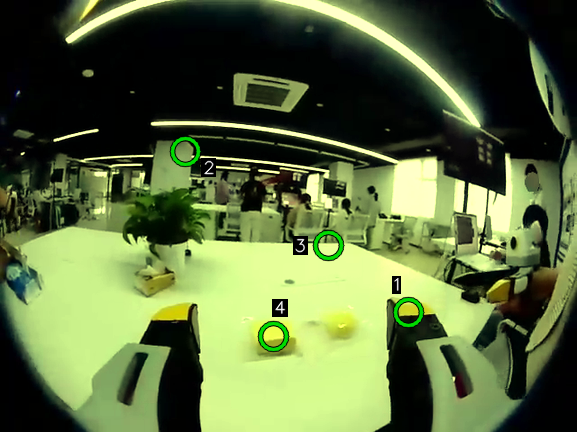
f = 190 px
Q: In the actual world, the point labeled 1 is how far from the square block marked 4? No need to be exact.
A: 1 foot
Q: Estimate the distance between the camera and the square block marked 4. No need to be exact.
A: 1 foot
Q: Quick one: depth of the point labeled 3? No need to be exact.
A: 5 feet
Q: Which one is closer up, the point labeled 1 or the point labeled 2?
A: The point labeled 1
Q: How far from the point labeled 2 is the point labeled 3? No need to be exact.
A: 18 feet
